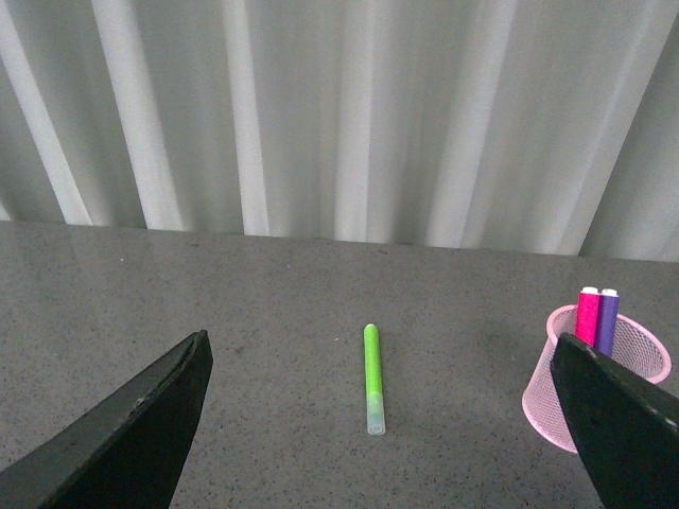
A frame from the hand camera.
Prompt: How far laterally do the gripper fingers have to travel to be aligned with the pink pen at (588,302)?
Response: 6.7 inches to the right.

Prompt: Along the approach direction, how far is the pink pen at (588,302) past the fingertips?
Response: ~6.6 inches.

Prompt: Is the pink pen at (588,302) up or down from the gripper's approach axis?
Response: Down.

